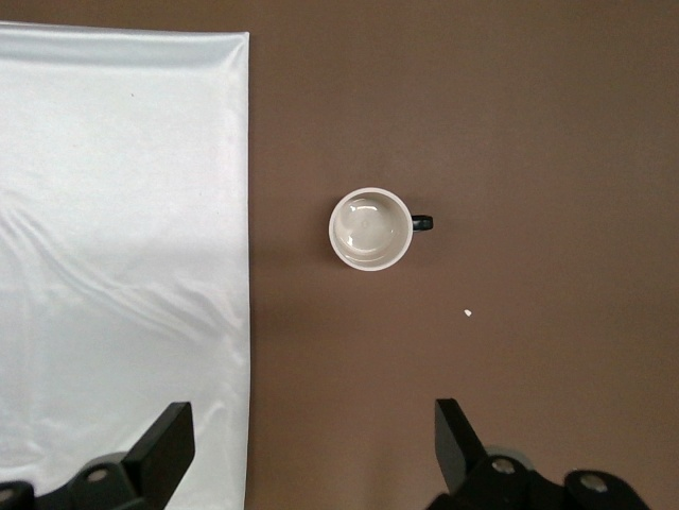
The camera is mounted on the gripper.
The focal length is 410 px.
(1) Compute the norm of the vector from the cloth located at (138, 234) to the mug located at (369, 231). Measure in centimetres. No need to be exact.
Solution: 31
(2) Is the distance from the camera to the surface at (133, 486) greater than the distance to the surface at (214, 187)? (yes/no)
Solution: No.
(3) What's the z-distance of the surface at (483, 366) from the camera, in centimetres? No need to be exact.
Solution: 58
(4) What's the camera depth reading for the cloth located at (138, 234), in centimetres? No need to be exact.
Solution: 54
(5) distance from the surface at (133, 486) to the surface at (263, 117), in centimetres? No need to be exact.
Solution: 48
